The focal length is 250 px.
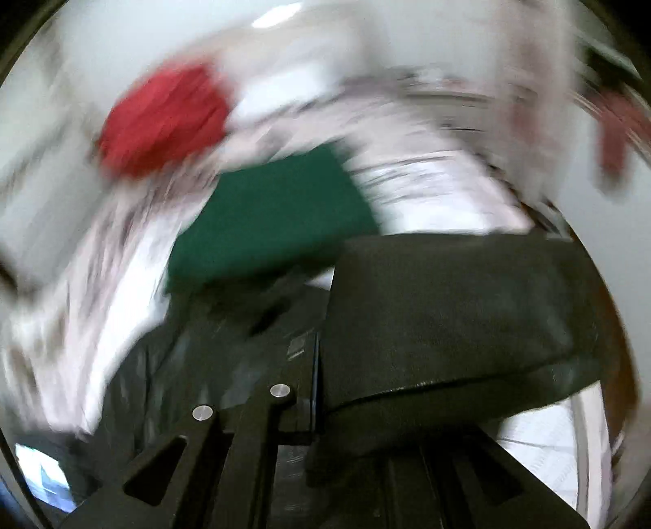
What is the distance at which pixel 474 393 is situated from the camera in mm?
55

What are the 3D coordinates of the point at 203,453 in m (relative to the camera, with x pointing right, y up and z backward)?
(-0.031, -0.046, -0.049)

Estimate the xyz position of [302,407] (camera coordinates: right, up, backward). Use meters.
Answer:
(-0.006, -0.040, -0.070)

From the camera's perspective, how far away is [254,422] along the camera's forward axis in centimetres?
6.3

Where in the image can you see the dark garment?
(456,318)

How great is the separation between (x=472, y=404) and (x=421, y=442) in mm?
18

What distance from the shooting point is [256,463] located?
48mm

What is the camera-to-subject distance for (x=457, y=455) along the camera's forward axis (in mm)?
50

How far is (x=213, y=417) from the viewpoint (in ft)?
0.21

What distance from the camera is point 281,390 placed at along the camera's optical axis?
77 mm

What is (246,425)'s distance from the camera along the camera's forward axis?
2.40 inches
